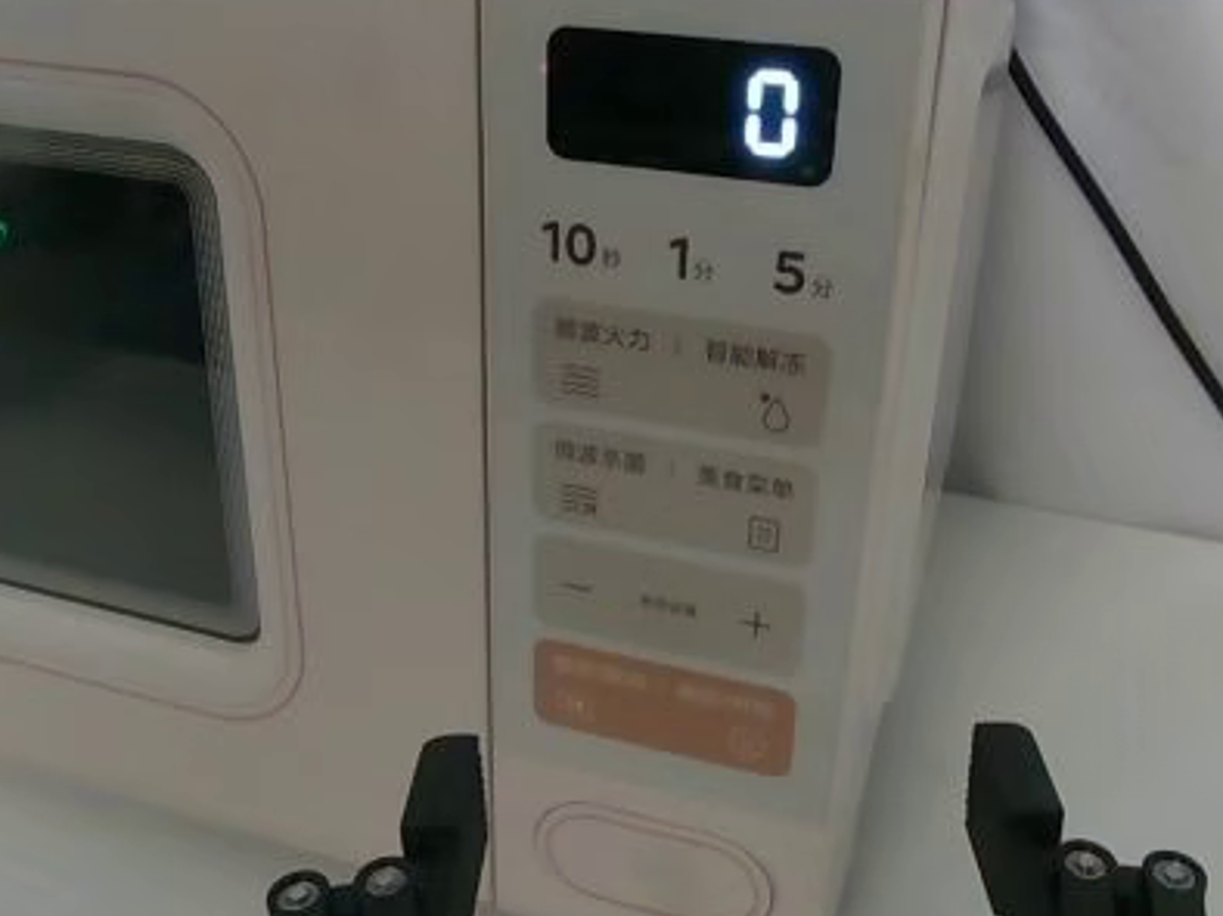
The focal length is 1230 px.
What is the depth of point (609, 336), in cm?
23.7
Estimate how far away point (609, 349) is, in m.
0.24
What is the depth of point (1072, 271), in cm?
50.2
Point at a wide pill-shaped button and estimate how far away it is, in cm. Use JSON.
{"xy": [656, 861], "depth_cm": 28.3}
